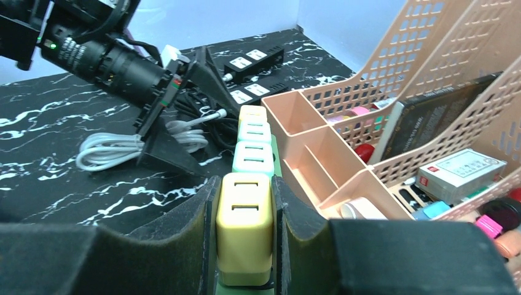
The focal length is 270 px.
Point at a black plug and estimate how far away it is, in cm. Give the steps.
Pixel: (257, 61)
Opposite edges: (248, 52), (258, 73)
Size in the image = sqrt((258 - 248)**2 + (73 - 52)**2) = 23 px
Physical size ~ 5.1 cm
Depth = focal length * physical size / size in the image = 270 * 5.1 / 23 = 59.9 cm
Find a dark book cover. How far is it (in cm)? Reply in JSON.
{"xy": [433, 110], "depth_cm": 33.3}
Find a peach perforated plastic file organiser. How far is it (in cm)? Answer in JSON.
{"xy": [451, 41], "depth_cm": 34.0}
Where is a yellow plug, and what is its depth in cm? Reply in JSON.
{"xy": [244, 215], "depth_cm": 11.3}
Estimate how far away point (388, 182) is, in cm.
38.0
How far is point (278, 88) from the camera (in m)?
0.554
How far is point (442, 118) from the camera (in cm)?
35.6
